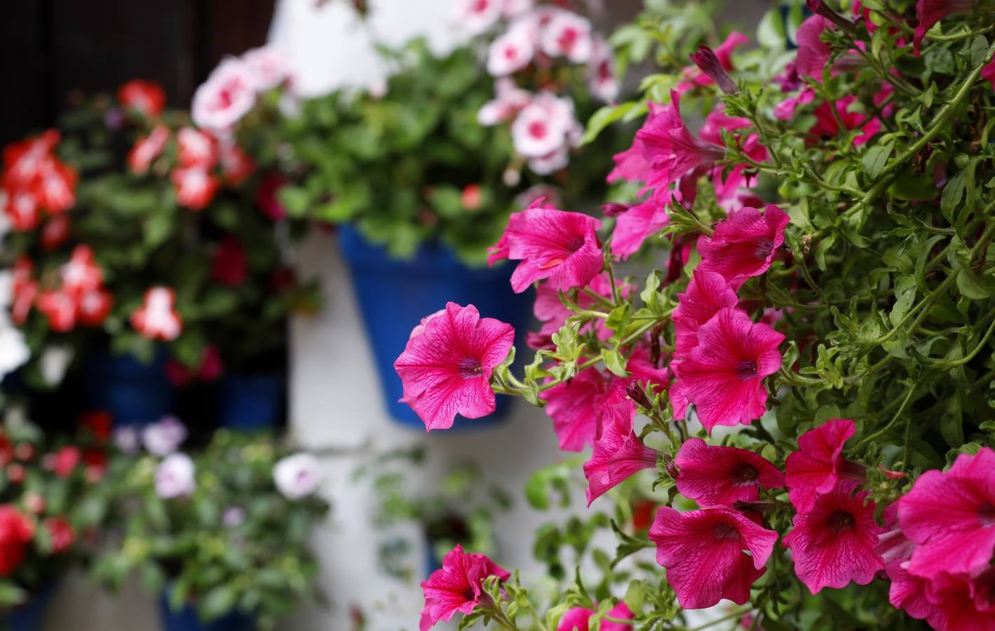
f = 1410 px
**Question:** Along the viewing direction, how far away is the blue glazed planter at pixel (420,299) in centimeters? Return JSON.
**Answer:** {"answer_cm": 141}

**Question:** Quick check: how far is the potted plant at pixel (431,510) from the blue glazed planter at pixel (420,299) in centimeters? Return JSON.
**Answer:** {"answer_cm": 28}

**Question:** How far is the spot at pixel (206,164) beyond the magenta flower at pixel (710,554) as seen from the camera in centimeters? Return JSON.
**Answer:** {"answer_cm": 75}

